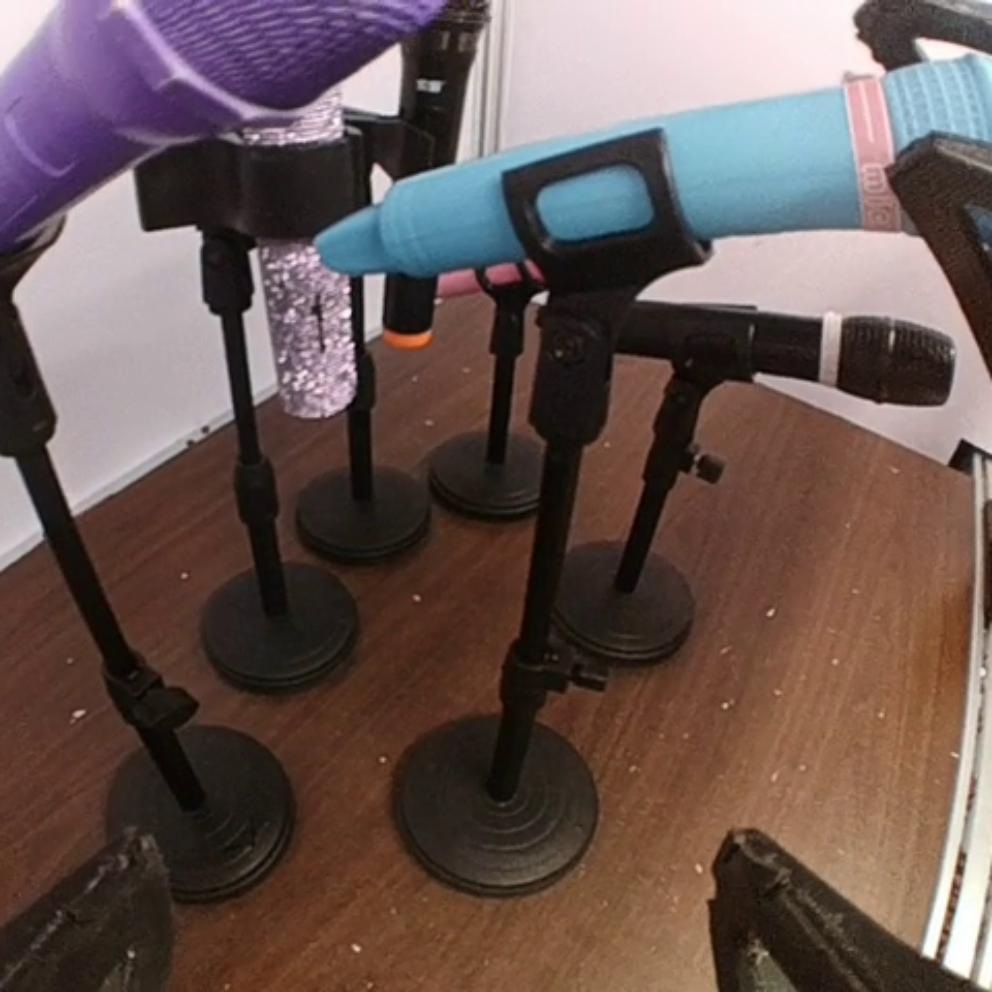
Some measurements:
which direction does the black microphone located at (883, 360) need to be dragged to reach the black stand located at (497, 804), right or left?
left
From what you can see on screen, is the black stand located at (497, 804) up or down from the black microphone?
down
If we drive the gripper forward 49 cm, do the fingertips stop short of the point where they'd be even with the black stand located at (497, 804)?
no
